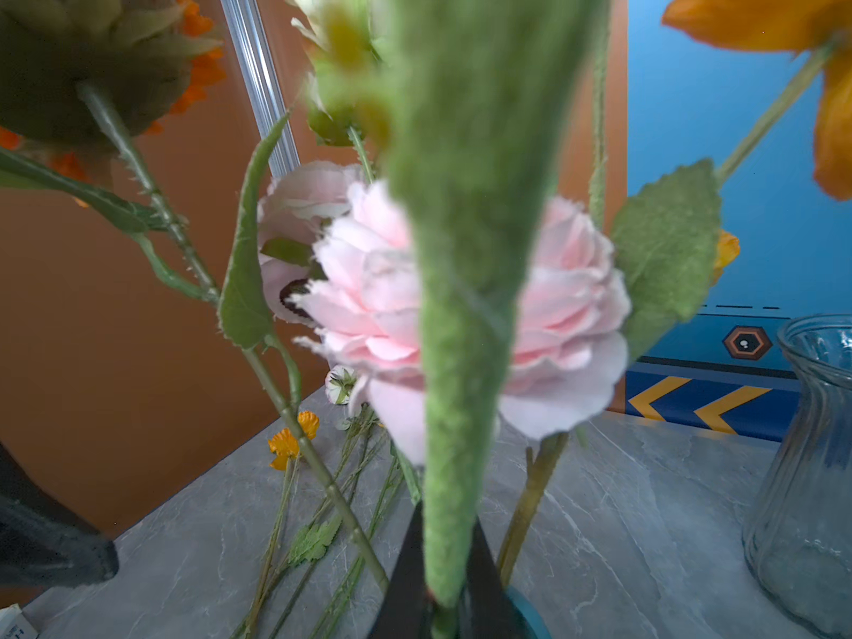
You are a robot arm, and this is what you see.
**For the green stem at column 818, row 54 to be deleted by the crop, which half of the frame should be trimmed off, left or right?**
right

**Is the statement 'the vase at column 836, row 532 is to the right of the gripper, as the camera sees it' false or true?**
true

